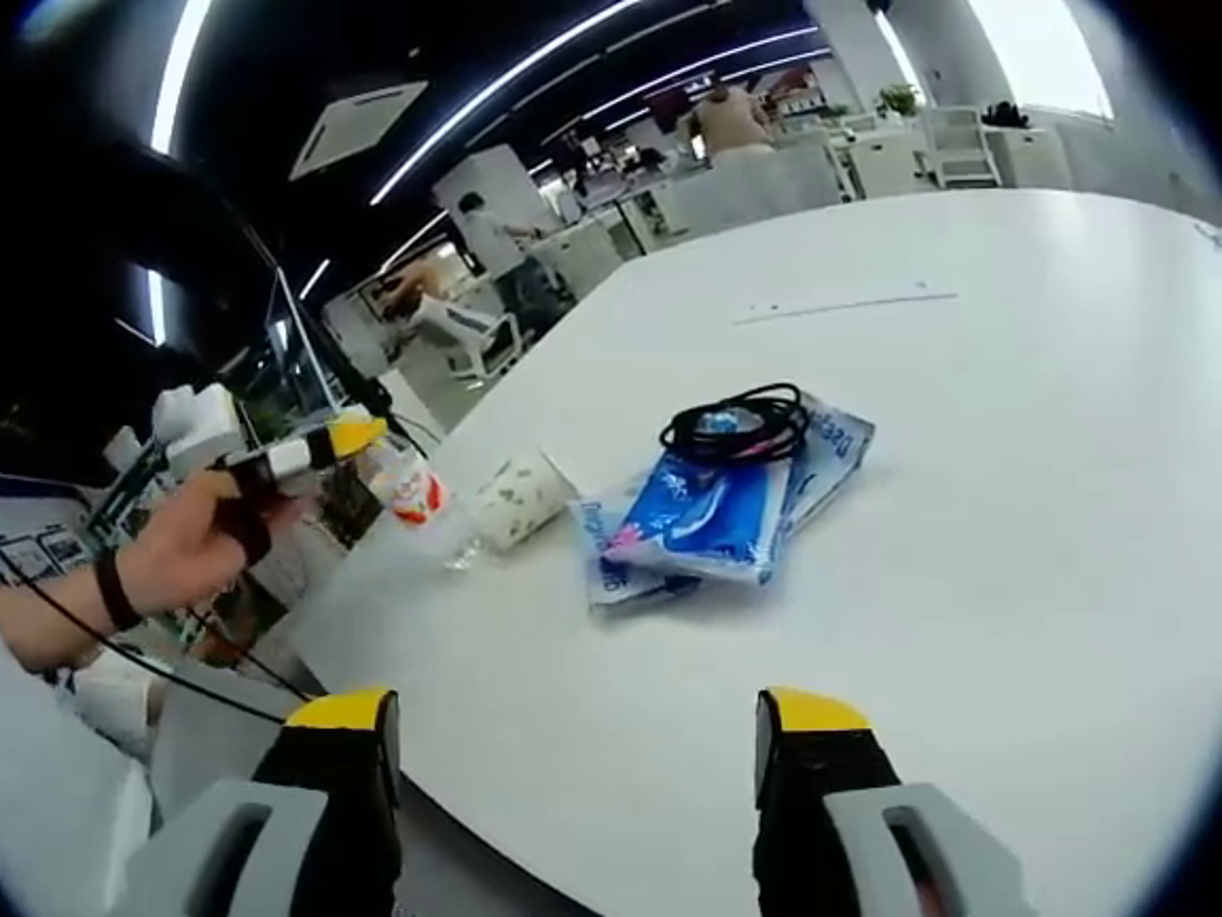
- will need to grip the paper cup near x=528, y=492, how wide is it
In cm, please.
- About 5.6 cm.
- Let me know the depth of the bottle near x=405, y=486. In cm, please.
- About 36.7 cm.
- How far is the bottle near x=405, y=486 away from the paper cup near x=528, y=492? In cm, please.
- About 10.9 cm.
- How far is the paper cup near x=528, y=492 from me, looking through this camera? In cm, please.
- About 35.5 cm.
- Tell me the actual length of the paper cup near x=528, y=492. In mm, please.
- About 84 mm.
